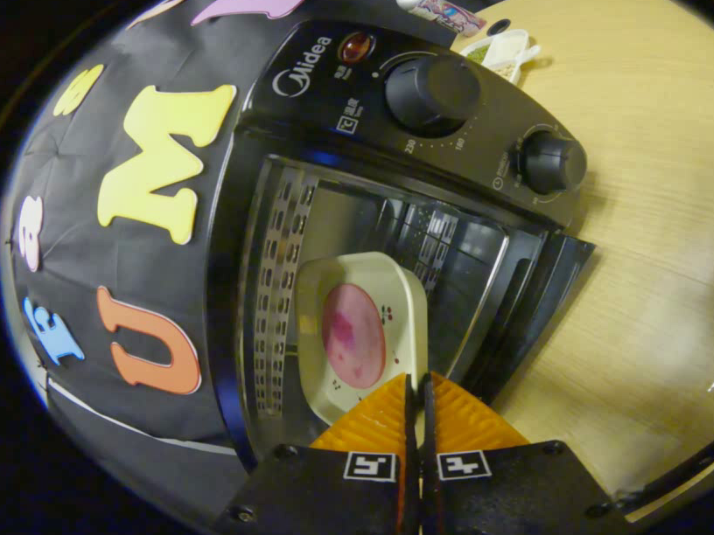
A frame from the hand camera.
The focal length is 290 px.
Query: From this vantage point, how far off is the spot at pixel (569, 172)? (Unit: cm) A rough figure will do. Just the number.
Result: 9
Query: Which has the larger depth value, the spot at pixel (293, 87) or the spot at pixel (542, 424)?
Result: spot at pixel (542, 424)
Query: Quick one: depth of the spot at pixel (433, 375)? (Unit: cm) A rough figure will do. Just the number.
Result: 13
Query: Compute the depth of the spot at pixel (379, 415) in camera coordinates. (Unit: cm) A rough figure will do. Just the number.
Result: 10
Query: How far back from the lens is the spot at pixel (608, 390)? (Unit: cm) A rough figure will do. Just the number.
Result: 10
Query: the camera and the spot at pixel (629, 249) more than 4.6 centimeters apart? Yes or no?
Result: yes
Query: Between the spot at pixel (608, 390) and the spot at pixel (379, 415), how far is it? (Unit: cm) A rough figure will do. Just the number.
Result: 14
